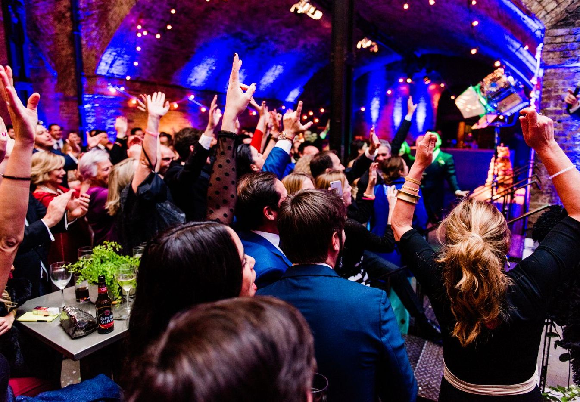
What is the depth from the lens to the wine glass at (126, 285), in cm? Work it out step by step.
Edges: (125, 264), (125, 319)
True size across the view ~ 28.9 cm
Size in pixels = 319 - 264 = 55 px
Focal length ~ 380 px
Depth = focal length * true size / size in pixels = 380 * 28.9 / 55 = 199.7 cm
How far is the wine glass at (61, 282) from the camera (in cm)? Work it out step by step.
Edges: (52, 263), (64, 306)
True size across the view ~ 23.4 cm
Size in pixels = sqrt((64 - 52)**2 + (306 - 263)**2) = 45 px
Depth = focal length * true size / size in pixels = 380 * 23.4 / 45 = 197.6 cm
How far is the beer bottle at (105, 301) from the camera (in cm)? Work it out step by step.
Edges: (102, 275), (106, 333)
True size across the view ~ 28.9 cm
Size in pixels = sqrt((106 - 102)**2 + (333 - 275)**2) = 58 px
Depth = focal length * true size / size in pixels = 380 * 28.9 / 58 = 189.3 cm
